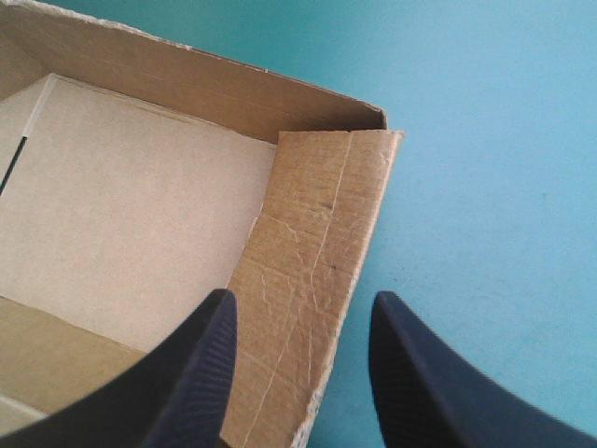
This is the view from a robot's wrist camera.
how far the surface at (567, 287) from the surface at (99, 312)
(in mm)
It's about 320 millimetres.
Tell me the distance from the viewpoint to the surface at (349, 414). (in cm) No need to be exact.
Estimated at 31 centimetres.
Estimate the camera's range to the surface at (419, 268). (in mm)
Approximately 320 millimetres.
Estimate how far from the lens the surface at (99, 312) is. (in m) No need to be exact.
Roughly 0.33 metres.
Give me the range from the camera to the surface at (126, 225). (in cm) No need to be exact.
Somewhere near 34 centimetres.
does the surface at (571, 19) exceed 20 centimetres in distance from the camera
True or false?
True
